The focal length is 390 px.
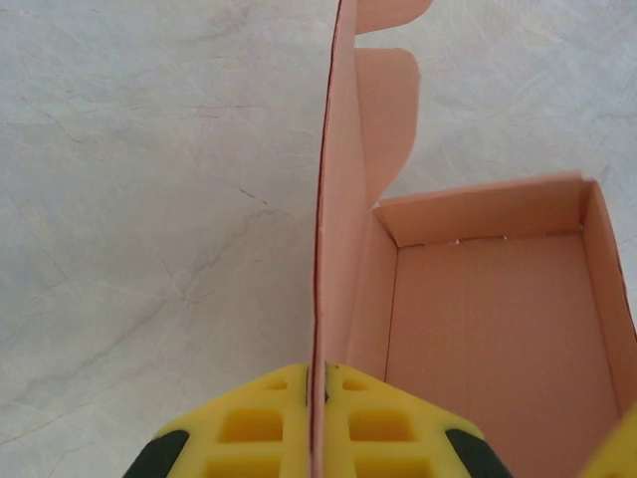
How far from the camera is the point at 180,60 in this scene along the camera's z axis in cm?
23.7

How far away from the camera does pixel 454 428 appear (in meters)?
0.06

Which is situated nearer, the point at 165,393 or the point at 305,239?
the point at 165,393

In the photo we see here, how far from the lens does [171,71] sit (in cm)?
23.2

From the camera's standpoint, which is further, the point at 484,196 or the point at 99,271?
the point at 484,196

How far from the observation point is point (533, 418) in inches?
7.10

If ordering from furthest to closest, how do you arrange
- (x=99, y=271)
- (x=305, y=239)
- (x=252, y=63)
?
(x=252, y=63) > (x=305, y=239) > (x=99, y=271)

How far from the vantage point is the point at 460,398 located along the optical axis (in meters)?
0.20

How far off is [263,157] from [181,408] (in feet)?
0.47

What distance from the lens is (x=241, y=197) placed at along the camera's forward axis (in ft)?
0.73

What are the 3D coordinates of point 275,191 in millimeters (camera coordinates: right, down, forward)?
(-22, -29, 232)

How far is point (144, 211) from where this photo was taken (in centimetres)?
20.2

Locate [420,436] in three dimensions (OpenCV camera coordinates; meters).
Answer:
(0.017, 0.031, 0.061)

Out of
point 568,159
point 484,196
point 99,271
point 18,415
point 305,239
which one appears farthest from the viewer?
point 568,159

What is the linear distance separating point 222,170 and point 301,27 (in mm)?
134

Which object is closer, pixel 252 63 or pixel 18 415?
pixel 18 415

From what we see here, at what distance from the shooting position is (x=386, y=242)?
243 mm

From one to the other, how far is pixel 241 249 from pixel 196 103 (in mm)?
93

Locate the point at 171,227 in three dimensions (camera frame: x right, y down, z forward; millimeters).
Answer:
(-74, -7, 204)

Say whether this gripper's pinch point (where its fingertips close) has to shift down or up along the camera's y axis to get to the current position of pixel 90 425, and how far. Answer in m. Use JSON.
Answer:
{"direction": "down", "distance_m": 0.045}

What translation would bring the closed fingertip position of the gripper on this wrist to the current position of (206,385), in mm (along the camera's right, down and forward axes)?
(-52, 35, 95)

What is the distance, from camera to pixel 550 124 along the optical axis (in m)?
0.35

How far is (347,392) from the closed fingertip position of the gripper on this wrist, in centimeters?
1.9

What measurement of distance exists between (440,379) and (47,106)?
25.1 cm

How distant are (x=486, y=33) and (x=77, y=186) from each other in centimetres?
36.6

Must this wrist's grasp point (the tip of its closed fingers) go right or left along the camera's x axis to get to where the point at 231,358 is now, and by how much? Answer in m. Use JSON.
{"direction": "left", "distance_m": 0.042}

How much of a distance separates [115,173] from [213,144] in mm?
55
